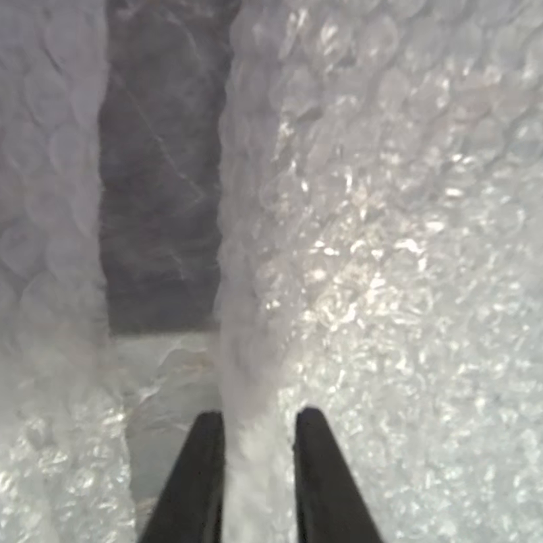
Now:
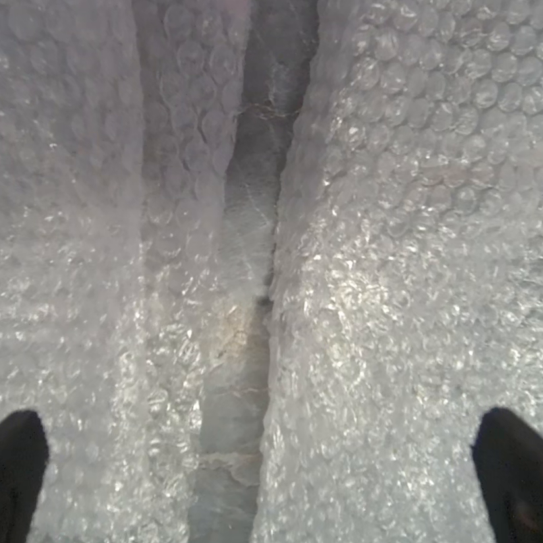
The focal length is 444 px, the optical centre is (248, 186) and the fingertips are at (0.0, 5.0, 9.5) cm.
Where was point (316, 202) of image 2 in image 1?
[272, 166]
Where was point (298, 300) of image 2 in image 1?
[257, 321]
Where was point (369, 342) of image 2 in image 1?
[369, 363]
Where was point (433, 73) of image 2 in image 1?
out of view
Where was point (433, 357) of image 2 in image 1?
[463, 365]
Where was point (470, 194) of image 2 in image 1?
[535, 130]
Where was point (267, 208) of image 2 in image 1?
[200, 172]
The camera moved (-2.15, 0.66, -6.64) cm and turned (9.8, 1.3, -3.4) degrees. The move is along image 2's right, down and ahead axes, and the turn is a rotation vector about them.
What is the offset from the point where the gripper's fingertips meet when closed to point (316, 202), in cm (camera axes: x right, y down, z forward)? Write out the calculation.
In image 1: (272, 166)
Lens distortion: small
With the camera's turn undone = (272, 166) rotated by (-9.8, -1.3, 3.4) degrees = (261, 243)
Parallax in x = 261 - 316 = -55 px
Pixels from centre = 261 - 248 = 13 px
Depth = (focal length * move right - pixels from centre * move ahead) / parallax = (444 * (-2.15) - 13 * (-6.64)) / (-55) = (-954.6 - (-86.32)) / (-55) = -868.28 / (-55) = 15.8 cm
Right of the camera = (x - centre x) * depth / focal length = (316 - 248) * 15.8 / 444 = 2.4 cm
Down from the camera = (y - centre y) * depth / focal length = (202 - 186) * 15.8 / 444 = 0.6 cm
Offset = (right, down, depth) - fingertips = (2.4, 0.6, 15.8) - (0.0, 5.0, 9.5) = (2.4, -4.4, 6.3) cm
Between the fingers? no
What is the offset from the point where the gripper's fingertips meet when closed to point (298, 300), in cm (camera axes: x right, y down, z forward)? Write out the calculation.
In image 1: (257, 321)
Lens distortion: small
With the camera's turn undone = (257, 321) rotated by (-9.8, -1.3, 3.4) degrees = (236, 409)
Parallax in y = 409 - 300 = 109 px
Pixels from centre = 409 - 186 = 223 px
Depth = (focal length * move down - pixels from centre * move ahead) / parallax = (444 * 0.66 - 223 * (-6.64)) / 109 = (293.04 - (-1480.72)) / 109 = 1773.76 / 109 = 16.3 cm
Right of the camera ≈ 1.8 cm
Down from the camera ≈ 3.9 cm
Offset = (right, down, depth) - fingertips = (1.8, 3.9, 16.3) - (0.0, 5.0, 9.5) = (1.8, -1.1, 6.8) cm
Between the fingers? no
